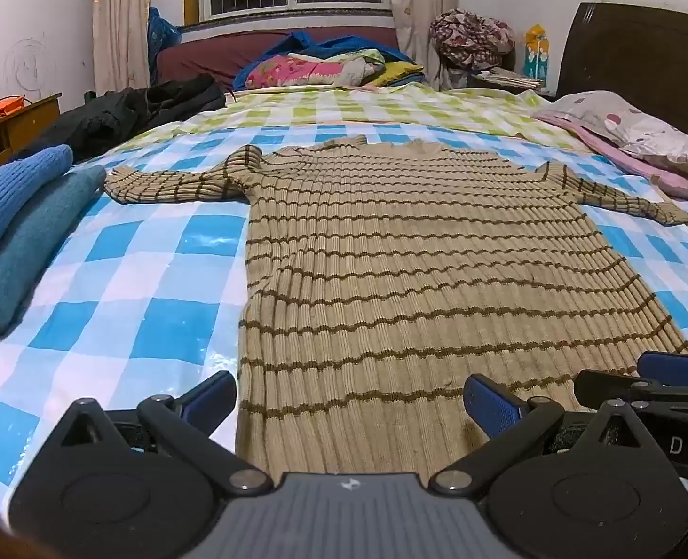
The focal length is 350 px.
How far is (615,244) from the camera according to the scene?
308 mm

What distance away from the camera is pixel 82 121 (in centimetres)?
61.4

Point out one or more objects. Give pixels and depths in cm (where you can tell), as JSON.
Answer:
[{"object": "folded blue knitwear", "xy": [13, 231]}, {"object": "sweater", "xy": [394, 259], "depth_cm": 26.6}, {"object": "checked sheet", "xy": [126, 292], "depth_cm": 23.8}]

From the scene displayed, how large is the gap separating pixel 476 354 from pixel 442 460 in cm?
7.0

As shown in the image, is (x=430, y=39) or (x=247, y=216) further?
(x=430, y=39)

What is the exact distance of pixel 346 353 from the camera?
193 millimetres

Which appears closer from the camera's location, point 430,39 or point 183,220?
point 183,220

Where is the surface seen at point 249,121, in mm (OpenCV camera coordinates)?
(-207, -350, 699)

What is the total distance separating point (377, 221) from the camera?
12.04 inches

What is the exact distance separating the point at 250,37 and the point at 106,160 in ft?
5.66

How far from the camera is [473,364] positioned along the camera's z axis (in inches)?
7.26

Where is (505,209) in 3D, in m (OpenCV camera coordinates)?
(0.171, -0.075, 0.340)

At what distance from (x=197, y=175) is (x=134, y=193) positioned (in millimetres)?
84

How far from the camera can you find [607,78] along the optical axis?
946mm

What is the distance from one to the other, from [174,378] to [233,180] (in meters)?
0.22

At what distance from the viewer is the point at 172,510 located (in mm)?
45

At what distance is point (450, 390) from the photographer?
0.563 feet

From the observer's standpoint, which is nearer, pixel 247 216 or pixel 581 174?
pixel 247 216
